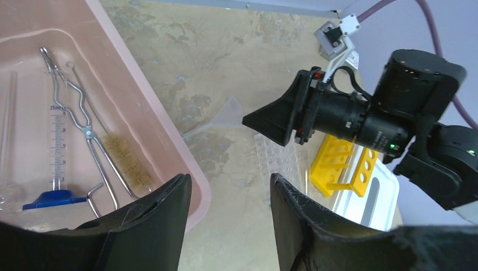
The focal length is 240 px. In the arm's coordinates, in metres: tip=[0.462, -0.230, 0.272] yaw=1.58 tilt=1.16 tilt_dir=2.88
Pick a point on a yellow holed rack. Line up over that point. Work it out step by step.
Yellow holed rack: at (344, 164)
Where the gripper would land: (148, 191)
Error right in the image ~ 0.384 m
Error up in the image ~ 0.063 m
Image right, in the arm's axes = (cos(yaw), sin(yaw)) = (cos(1.58), sin(1.58)) = (-0.009, 1.000)
Image up, in the arm's axes = (-sin(yaw), cos(yaw)) = (-1.000, -0.009)
Move = error right * image right + error up * image up = 0.384 * (-0.009, 1.000) + 0.063 * (-1.000, -0.009) = (-0.066, 0.383) m
Target = tip + move = (0.462, -0.230) + (-0.066, 0.383) = (0.396, 0.153) m
Length of the move = sqrt((-0.066)**2 + 0.383**2) = 0.389 m
Lined up before the move (within 0.02 m)? 0.389 >= 0.02, so no
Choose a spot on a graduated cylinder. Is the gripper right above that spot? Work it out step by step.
Graduated cylinder: at (56, 152)
Where the gripper would land: (148, 191)
Error right in the image ~ -0.119 m
Error up in the image ~ 0.045 m
Image right, in the arm's axes = (cos(yaw), sin(yaw)) = (cos(1.58), sin(1.58)) = (-0.009, 1.000)
Image up, in the arm's axes = (-sin(yaw), cos(yaw)) = (-1.000, -0.009)
Move = error right * image right + error up * image up = -0.119 * (-0.009, 1.000) + 0.045 * (-1.000, -0.009) = (-0.044, -0.119) m
Target = tip + move = (0.462, -0.230) + (-0.044, -0.119) = (0.418, -0.349) m
Length of the move = sqrt((-0.044)**2 + (-0.119)**2) = 0.127 m
Lined up (within 0.02 m)? 0.127 >= 0.02, so no
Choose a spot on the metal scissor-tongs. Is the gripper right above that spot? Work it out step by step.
Metal scissor-tongs: at (85, 133)
Where the gripper would land: (148, 191)
Error right in the image ~ -0.090 m
Error up in the image ~ 0.074 m
Image right, in the arm's axes = (cos(yaw), sin(yaw)) = (cos(1.58), sin(1.58)) = (-0.009, 1.000)
Image up, in the arm's axes = (-sin(yaw), cos(yaw)) = (-1.000, -0.009)
Move = error right * image right + error up * image up = -0.090 * (-0.009, 1.000) + 0.074 * (-1.000, -0.009) = (-0.073, -0.091) m
Target = tip + move = (0.462, -0.230) + (-0.073, -0.091) = (0.389, -0.321) m
Length of the move = sqrt((-0.073)**2 + (-0.091)**2) = 0.117 m
Lined up (within 0.02 m)? 0.117 >= 0.02, so no
